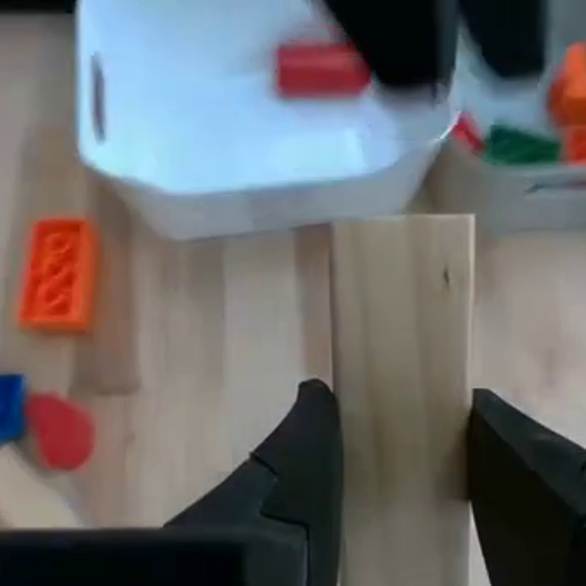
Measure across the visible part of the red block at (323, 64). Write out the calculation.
True size ≈ 3.5 cm
Endpoints: (323, 42), (323, 97)
Size in the image = 97 − 42 = 55 px
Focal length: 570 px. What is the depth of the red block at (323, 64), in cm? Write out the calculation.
Distance from the camera = focal length × true size / size in the image = 570 × 3.5 / 55 = 36.3 cm
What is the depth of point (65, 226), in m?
0.322
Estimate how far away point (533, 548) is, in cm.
7.3
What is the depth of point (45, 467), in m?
0.297
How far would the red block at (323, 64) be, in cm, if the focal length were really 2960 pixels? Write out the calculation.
Distance from the camera = focal length × true size / size in the image = 2960 × 3.5 / 55 = 188.4 cm
